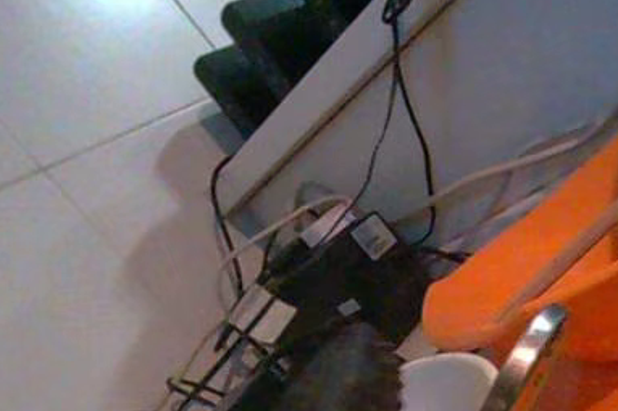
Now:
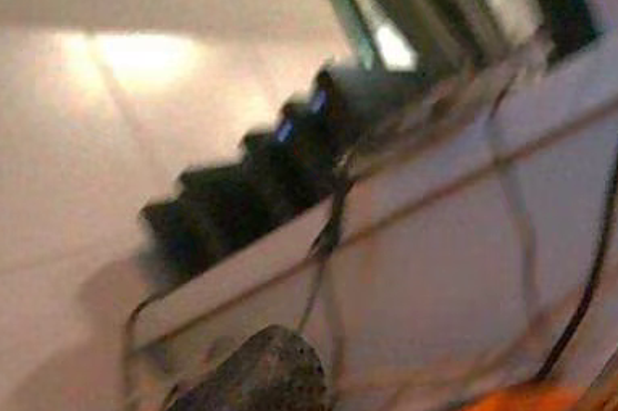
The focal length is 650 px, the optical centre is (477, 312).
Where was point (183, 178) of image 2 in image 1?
[226, 15]
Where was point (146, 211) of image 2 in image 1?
[197, 67]
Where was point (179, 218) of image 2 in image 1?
[233, 63]
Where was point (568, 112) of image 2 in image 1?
out of view
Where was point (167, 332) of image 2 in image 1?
[252, 188]
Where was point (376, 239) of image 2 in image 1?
[448, 15]
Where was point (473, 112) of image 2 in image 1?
out of view
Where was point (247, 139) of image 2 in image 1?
out of view
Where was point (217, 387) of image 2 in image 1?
on the gripper
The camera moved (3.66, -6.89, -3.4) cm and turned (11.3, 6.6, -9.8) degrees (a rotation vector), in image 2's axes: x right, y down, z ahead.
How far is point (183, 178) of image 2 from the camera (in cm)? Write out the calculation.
Match in image 1: (226, 15)
Lens distortion: small
Corrected for the turn = (226, 15) rotated by (-11.3, -6.6, 9.8) degrees = (202, 106)
Parallax in y = 106 - 178 = -72 px
Pixels from centre = 106 - 312 = -206 px
Depth = (focal length × move down - pixels from centre × move ahead) / parallax = (650 × (-6.89) - (-206) × (-3.4)) / (-72) = (-4478.5 - 700.4) / (-72) = -5178.9 / (-72) = 71.9 cm
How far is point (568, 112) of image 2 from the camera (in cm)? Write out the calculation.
Match in image 1: out of view, so can't triangulate
Depth by eye ≈ 43.8 cm
